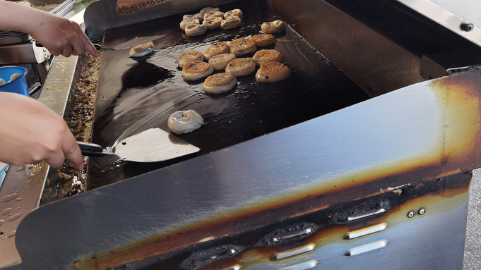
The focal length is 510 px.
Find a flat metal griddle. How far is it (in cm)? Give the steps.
Pixel: (222, 113)
Edge pixels: (97, 105), (342, 73)
Size in pixels = √((342 - 97)² + (105 - 73)²) = 247 px
Real size ≈ 52.8 cm
Distance = focal length · real size / size in pixels = 510 · 52.8 / 247 = 109.0 cm
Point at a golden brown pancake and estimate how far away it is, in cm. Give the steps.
Pixel: (184, 121)
Edge pixels: (167, 124), (203, 119)
Size in pixels = √((203 - 167)² + (124 - 119)²) = 36 px
Real size ≈ 6.9 cm
Distance = focal length · real size / size in pixels = 510 · 6.9 / 36 = 97.8 cm
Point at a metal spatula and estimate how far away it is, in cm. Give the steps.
Pixel: (143, 147)
Edge pixels: (81, 150), (197, 147)
Size in pixels = √((197 - 81)² + (150 - 147)²) = 116 px
Real size ≈ 19.3 cm
Distance = focal length · real size / size in pixels = 510 · 19.3 / 116 = 84.9 cm
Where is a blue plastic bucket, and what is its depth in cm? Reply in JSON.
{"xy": [13, 84], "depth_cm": 138.9}
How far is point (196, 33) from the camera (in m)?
1.389
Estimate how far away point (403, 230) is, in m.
0.826
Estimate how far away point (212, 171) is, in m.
0.721
